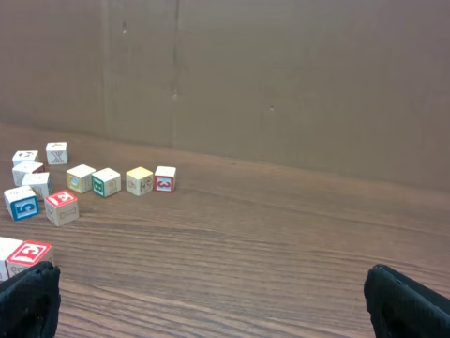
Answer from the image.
Q: State the lateral offset of the red-faced cube at (165, 172) with respect to the gripper tips.
A: 3.5 inches left, more or less.
Q: Forward gap along the gripper's axis between gripper tips and the yellow-faced cube at (139, 176)?
A: About 13.3 inches along the axis.
Q: How much lateral travel brings the tool tip in line with the yellow-faced cube at (139, 176)?
A: Estimate: 4.9 inches left.
